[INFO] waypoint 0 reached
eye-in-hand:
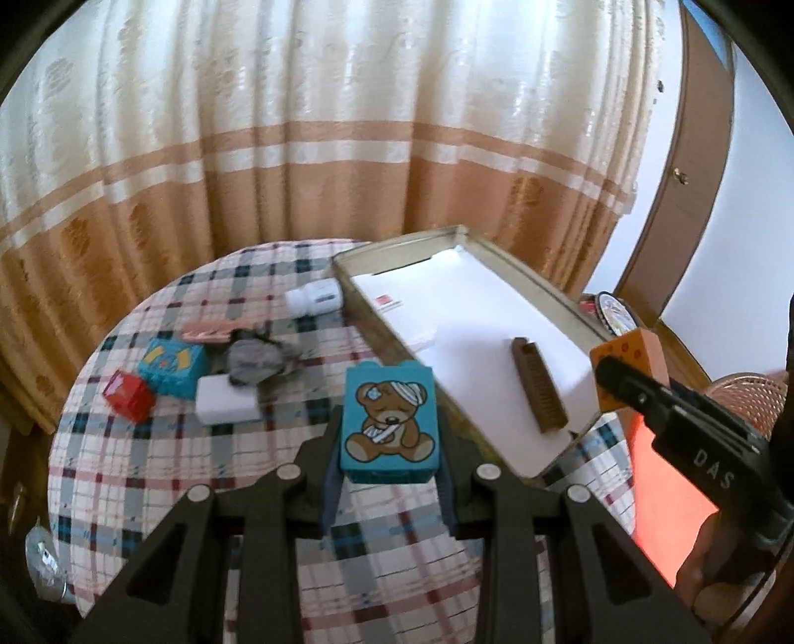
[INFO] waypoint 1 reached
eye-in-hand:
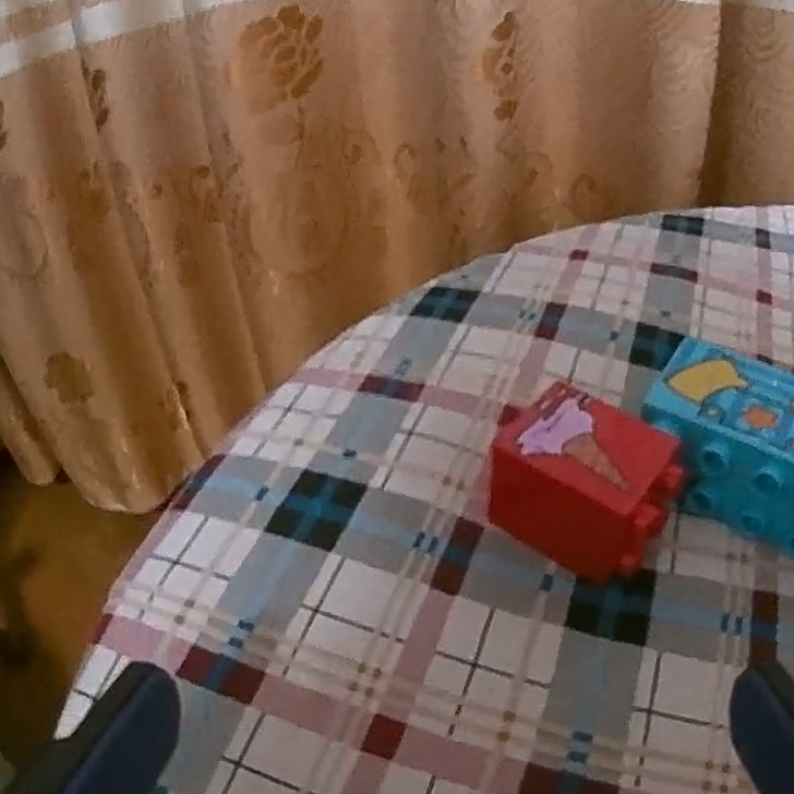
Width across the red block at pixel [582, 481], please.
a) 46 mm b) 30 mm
a) 46 mm
